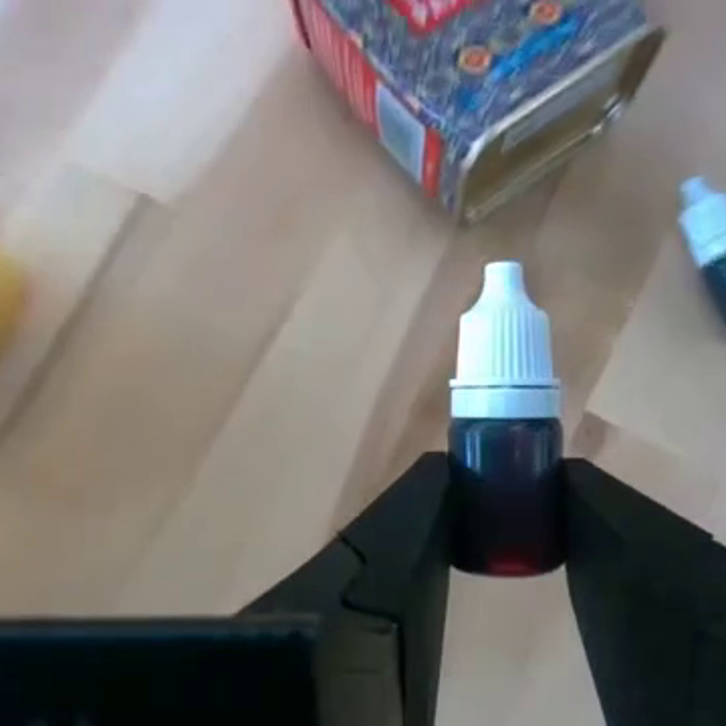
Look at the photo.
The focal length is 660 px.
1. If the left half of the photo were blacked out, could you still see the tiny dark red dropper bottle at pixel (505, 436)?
Yes
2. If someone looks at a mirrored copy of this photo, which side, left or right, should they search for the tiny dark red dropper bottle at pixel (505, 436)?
Left
